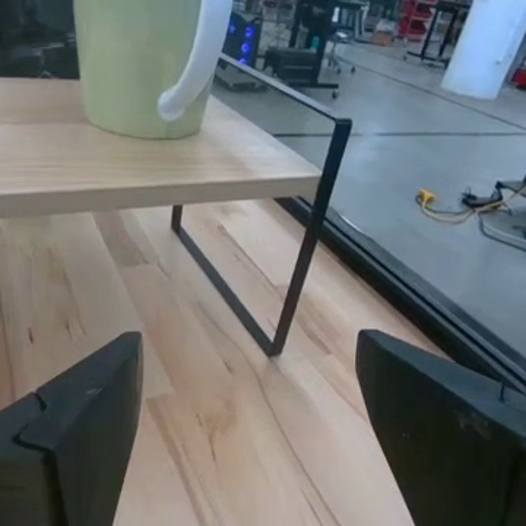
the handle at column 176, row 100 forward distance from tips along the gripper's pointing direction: 17.9 centimeters.
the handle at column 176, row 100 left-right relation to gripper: Left.
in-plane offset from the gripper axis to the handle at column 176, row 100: Left by 2.6 centimeters, up by 4.9 centimeters.
